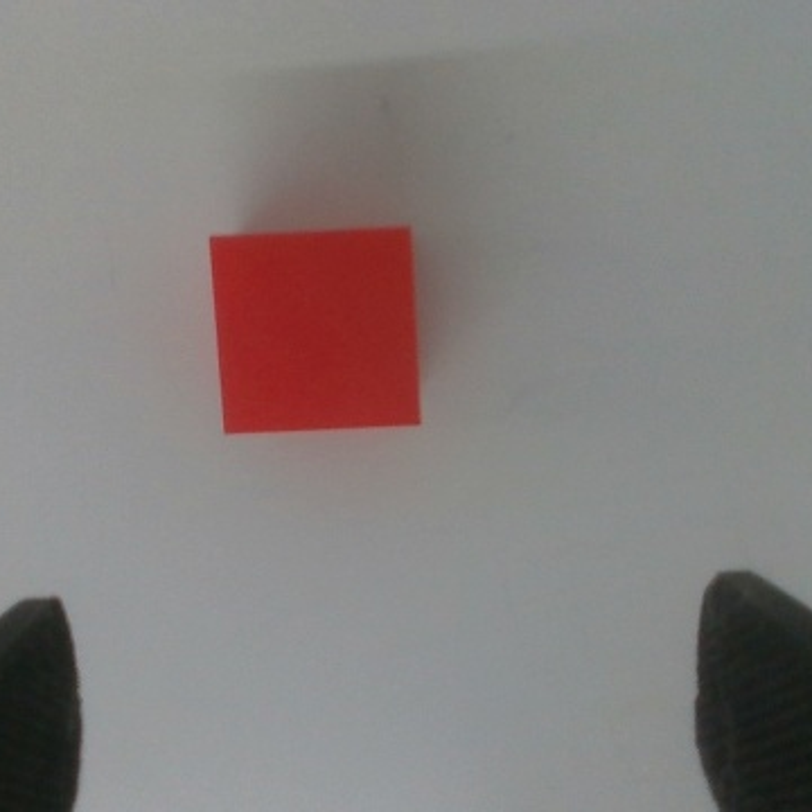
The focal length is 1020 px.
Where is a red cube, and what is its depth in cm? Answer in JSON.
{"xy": [316, 330], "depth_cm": 24.5}
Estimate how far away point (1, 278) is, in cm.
29.5
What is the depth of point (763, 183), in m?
0.29
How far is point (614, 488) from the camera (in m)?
0.30
